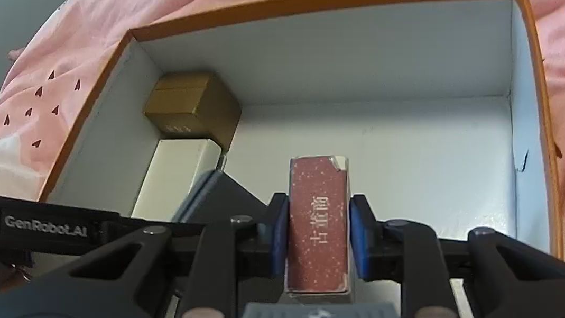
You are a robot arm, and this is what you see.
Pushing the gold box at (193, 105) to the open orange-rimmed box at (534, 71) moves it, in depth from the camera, closer
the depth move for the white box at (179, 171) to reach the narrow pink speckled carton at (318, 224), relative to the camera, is closer
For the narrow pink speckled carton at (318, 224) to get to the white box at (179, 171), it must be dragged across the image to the left.
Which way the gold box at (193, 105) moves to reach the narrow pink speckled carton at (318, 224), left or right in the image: right.
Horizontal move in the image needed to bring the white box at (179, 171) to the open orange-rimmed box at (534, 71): right.
